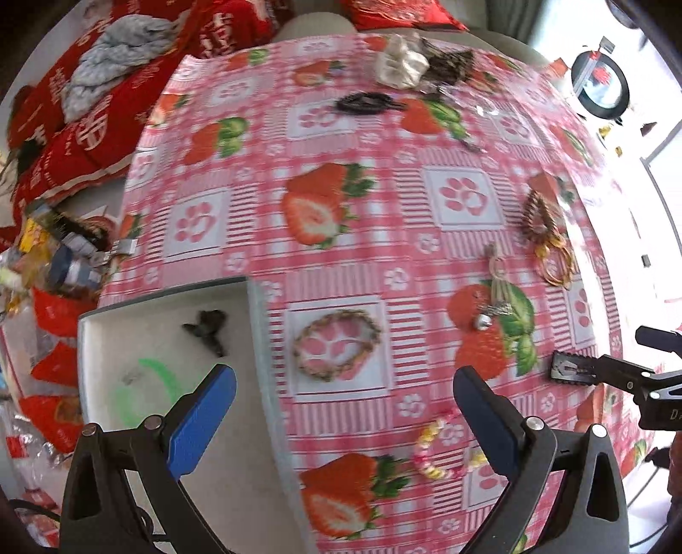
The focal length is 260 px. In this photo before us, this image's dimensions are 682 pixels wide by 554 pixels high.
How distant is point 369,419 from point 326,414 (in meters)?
0.031

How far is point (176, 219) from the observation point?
0.220m

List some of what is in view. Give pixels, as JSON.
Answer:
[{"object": "braided bracelet", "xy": [337, 343]}, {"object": "black hair tie", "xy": [367, 102]}, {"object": "white tray", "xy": [102, 337]}, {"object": "white scrunchie", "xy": [401, 64]}, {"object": "green bangle", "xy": [164, 377]}, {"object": "pastel bead bracelet", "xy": [431, 448]}]

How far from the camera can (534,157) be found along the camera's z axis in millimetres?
229

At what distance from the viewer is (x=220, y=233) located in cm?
21.2

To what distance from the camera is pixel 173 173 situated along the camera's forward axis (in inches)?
9.40

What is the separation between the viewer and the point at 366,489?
0.156 metres

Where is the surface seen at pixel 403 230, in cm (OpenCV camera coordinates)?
(4.9, -5.0, 20.6)

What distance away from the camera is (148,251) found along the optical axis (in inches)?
8.42

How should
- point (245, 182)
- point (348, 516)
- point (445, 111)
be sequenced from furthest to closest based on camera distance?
point (445, 111)
point (245, 182)
point (348, 516)

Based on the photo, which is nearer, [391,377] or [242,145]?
[391,377]

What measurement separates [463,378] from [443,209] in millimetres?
161

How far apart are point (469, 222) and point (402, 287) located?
8.9 centimetres

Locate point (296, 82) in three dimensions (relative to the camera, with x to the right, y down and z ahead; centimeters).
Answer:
(-6.6, -28.6, 27.3)

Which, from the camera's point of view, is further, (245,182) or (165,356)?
(245,182)

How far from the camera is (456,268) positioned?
0.196 metres

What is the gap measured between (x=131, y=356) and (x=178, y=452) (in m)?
0.193

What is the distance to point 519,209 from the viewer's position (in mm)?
210
